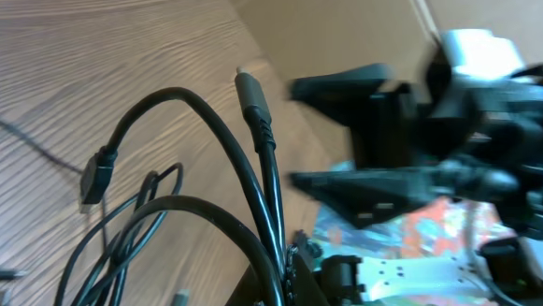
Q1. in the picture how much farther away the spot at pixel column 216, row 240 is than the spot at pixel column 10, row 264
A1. 21.5 centimetres

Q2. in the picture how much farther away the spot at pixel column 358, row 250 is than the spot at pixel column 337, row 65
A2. 32.3 centimetres

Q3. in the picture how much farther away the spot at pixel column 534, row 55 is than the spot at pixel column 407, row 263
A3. 25.2 centimetres

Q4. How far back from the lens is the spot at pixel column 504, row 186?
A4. 24.4 centimetres

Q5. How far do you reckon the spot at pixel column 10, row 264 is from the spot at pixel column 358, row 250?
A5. 112.9 centimetres

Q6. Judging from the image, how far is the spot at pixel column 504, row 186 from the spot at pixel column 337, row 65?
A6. 70.4 centimetres

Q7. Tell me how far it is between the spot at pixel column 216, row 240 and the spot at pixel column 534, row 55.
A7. 87.6 centimetres

